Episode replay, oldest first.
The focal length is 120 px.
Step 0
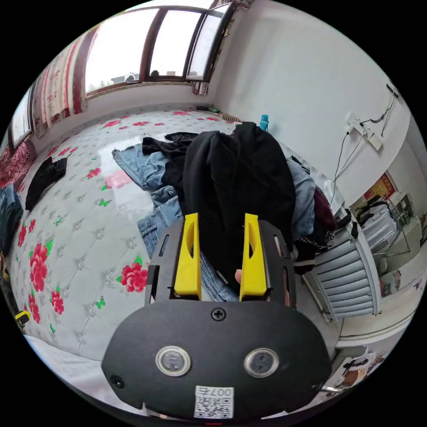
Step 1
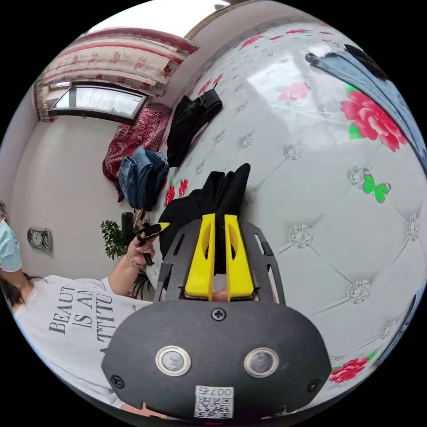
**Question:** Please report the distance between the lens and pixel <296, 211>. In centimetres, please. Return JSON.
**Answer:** {"result_cm": 14.5}

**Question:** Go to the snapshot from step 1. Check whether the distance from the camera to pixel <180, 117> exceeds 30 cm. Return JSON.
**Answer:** {"result": true}

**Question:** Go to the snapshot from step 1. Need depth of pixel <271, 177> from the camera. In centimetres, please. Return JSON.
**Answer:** {"result_cm": 17.9}

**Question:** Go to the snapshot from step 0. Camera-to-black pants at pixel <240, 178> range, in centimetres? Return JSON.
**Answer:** {"result_cm": 26.2}

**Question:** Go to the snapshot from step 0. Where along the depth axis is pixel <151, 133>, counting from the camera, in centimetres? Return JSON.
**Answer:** {"result_cm": 62.2}

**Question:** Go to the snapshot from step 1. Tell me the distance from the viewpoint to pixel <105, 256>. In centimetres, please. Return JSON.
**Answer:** {"result_cm": 107.6}

